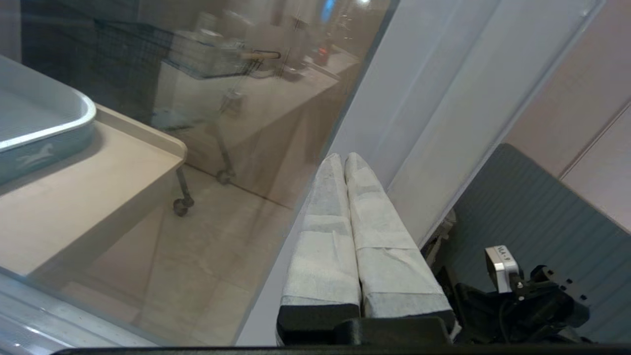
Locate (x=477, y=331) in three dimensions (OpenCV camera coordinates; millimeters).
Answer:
(204, 191, 404)

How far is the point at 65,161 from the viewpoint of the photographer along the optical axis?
1.773 feet

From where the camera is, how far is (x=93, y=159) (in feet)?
1.877

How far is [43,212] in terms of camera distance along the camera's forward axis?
451 mm

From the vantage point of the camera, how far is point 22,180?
1.553ft

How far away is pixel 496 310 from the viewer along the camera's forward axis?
16.03 inches

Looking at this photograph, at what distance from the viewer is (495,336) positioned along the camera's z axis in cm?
40.2

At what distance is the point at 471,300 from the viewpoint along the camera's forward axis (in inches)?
16.38

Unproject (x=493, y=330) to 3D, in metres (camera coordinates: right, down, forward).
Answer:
(0.223, 0.189, 0.404)

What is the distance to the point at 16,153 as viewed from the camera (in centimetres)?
45.2

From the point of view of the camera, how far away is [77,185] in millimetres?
516
